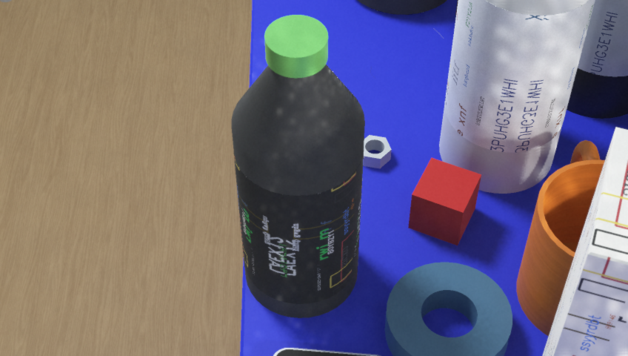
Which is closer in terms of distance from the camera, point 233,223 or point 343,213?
point 343,213

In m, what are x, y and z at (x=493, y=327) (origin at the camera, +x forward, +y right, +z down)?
(0.578, 0.101, 0.084)

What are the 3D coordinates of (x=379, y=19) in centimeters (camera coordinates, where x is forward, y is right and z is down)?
(77.6, 5.0, -11.9)

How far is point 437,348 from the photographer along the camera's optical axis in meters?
0.569

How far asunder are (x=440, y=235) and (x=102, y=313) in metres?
0.913

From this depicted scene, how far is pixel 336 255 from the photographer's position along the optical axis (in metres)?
0.568

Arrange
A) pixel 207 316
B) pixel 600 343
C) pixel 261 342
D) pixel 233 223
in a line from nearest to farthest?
1. pixel 600 343
2. pixel 261 342
3. pixel 207 316
4. pixel 233 223

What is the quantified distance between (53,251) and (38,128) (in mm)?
259

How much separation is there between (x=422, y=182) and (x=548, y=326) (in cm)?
11.4

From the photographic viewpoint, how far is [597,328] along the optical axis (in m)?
0.417

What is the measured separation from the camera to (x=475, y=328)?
1.895 ft

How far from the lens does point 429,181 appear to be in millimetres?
629

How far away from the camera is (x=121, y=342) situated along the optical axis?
142.4 centimetres

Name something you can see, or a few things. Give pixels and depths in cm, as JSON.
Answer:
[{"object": "nut", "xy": [379, 146], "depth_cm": 68.6}, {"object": "cube", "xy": [443, 201], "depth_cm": 61.9}]

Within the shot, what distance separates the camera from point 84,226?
155.6cm

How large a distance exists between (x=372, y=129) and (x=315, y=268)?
0.534 feet

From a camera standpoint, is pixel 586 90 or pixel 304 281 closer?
pixel 304 281

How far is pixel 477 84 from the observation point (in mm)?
605
